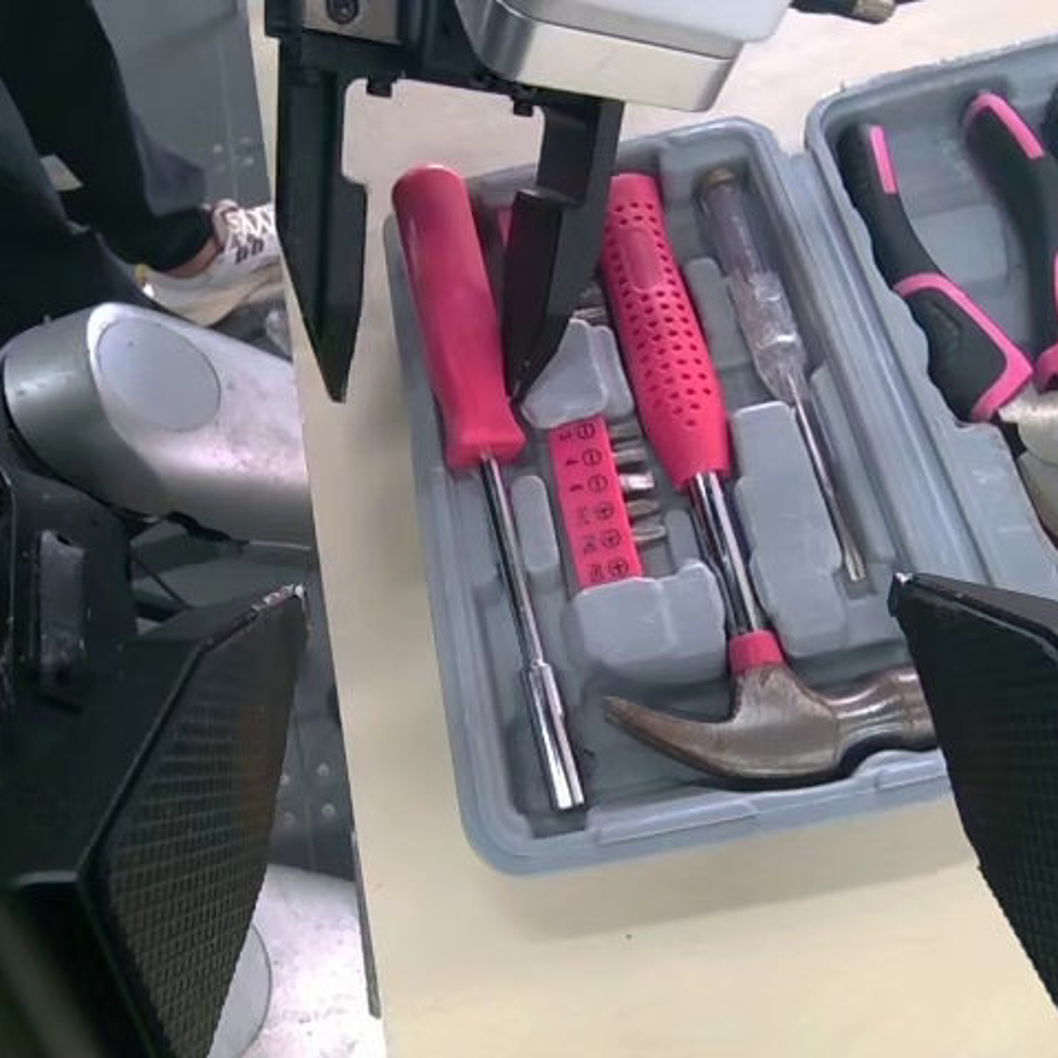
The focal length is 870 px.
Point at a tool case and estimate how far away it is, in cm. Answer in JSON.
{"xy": [926, 479], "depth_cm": 21.1}
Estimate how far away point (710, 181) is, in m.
0.26
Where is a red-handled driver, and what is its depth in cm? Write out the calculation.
Location: (441, 254)
Edges: (425, 169), (562, 809)
Size in pixels = √((562 - 425)² + (809 - 169)²) = 654 px
Real size ≈ 17.6 cm
Depth = focal length × real size / size in pixels = 870 × 17.6 / 654 = 23.4 cm
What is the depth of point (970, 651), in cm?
8.3
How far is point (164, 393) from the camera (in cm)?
36.5
